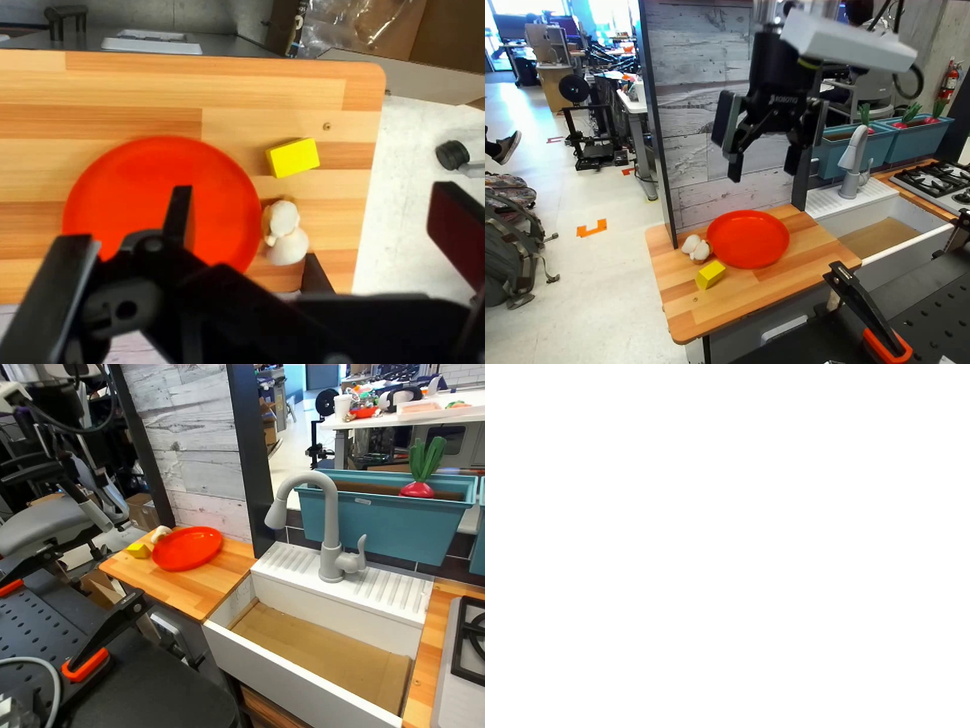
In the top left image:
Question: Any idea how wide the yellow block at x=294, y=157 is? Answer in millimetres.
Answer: About 32 millimetres, judging by the image.

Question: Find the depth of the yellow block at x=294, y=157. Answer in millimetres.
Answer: 408 millimetres.

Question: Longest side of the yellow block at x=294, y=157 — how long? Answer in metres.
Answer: 0.048 metres.

